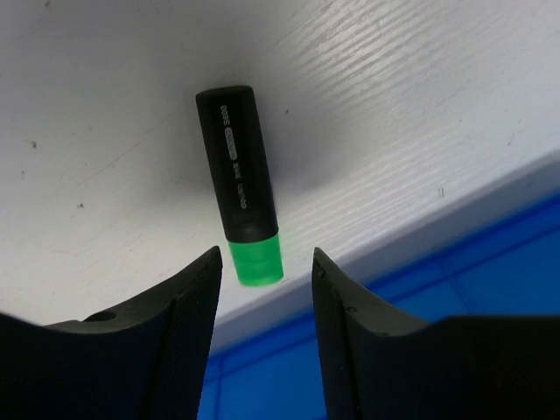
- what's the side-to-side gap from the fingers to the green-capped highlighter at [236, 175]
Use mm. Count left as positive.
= 13
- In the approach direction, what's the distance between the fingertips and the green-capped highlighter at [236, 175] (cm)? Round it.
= 3
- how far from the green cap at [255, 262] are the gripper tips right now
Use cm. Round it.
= 3
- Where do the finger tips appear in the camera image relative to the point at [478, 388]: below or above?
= above
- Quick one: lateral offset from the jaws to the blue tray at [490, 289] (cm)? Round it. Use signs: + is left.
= -11
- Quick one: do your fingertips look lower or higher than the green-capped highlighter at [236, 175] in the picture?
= lower
